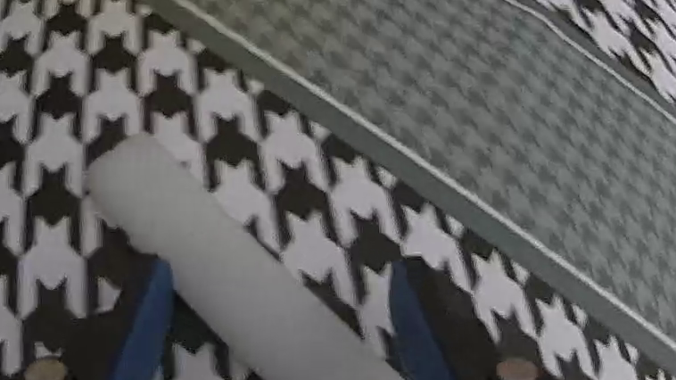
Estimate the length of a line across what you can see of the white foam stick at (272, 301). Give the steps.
Physical size ~ 2.1 cm
Opposite edges: (230, 346), (295, 278)
Size in pixels = sqrt((295 - 230)**2 + (346 - 278)**2) = 94 px
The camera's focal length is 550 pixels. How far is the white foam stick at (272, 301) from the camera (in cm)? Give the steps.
Distance = focal length * physical size / size in pixels = 550 * 2.1 / 94 = 12.3 cm
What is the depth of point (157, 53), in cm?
16.0
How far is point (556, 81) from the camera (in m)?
0.18
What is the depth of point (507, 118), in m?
0.17
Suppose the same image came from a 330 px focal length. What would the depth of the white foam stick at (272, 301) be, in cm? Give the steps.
Distance = focal length * physical size / size in pixels = 330 * 2.1 / 94 = 7.4 cm
